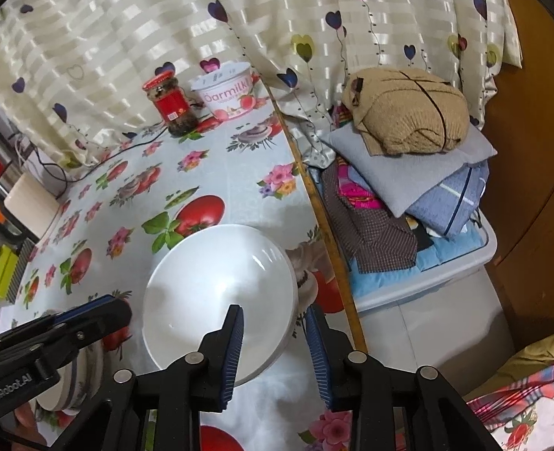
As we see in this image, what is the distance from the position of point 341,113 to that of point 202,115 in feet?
1.138

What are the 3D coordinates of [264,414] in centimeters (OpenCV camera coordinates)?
(-0.9, 13.5, 13.4)

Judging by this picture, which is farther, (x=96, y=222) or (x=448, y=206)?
(x=448, y=206)

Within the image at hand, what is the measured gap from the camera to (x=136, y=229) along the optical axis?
0.296 metres

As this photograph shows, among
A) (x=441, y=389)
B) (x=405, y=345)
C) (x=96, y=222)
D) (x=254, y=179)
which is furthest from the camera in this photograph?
(x=405, y=345)

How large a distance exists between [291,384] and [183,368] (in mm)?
111

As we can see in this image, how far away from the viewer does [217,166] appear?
323mm

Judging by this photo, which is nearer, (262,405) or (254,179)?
(262,405)

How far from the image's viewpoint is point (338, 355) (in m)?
0.077

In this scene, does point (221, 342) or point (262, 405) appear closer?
point (221, 342)

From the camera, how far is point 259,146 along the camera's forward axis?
1.069 ft

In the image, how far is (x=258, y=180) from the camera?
281mm

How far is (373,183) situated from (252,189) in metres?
0.304

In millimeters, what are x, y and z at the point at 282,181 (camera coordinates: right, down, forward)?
(6, -48, 265)

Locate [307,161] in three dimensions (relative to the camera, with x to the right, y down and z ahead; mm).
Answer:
(79, -166, 607)

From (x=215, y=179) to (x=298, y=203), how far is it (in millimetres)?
129

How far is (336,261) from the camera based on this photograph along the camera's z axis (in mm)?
187

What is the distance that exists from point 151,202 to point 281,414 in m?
0.316

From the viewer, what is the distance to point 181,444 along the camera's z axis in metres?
0.036

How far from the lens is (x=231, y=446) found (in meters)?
0.122

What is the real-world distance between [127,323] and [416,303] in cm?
89.8

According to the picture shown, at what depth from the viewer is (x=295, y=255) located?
0.207 metres

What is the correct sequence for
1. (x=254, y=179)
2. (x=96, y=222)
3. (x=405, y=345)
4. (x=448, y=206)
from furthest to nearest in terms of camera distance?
(x=405, y=345), (x=448, y=206), (x=96, y=222), (x=254, y=179)
